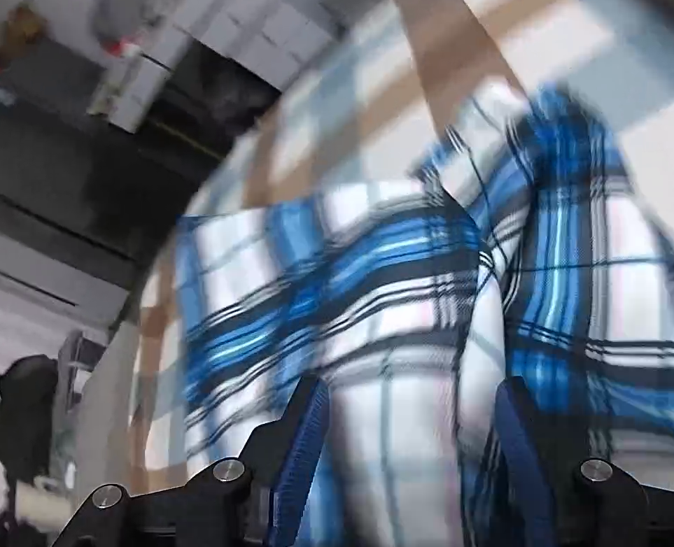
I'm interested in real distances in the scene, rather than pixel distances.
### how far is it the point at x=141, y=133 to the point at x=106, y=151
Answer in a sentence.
It comes to 208 millimetres.

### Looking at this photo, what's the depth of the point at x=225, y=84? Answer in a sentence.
It's 1652 millimetres away.

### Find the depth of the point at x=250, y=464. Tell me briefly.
83 millimetres, roughly.

